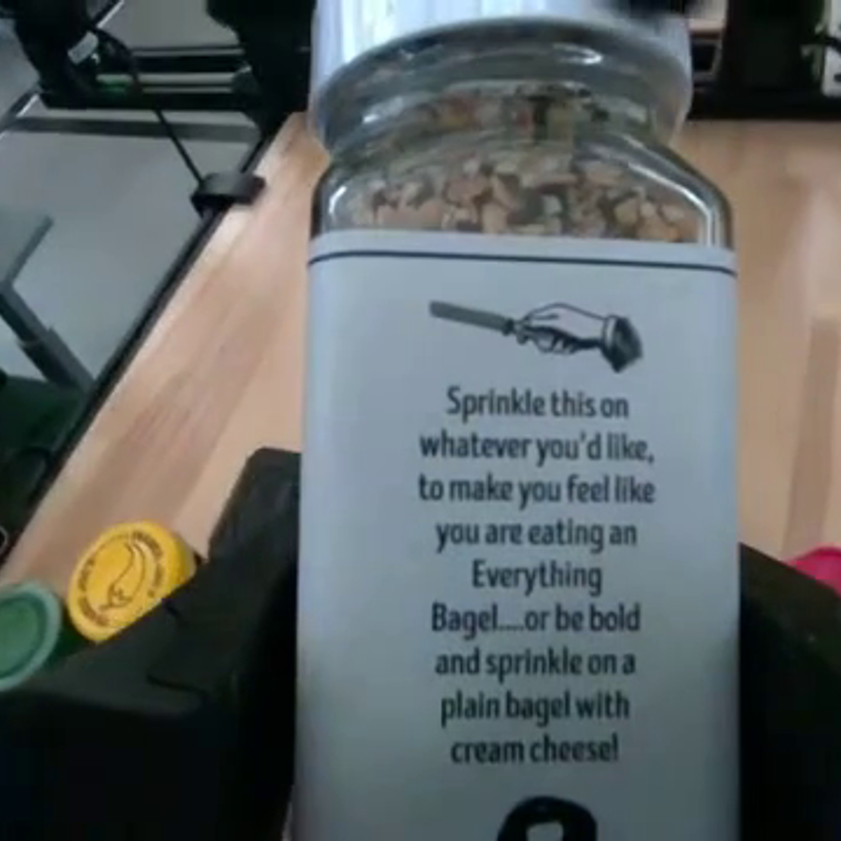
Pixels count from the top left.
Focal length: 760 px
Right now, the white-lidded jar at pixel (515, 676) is 0.04 meters from the gripper tips.
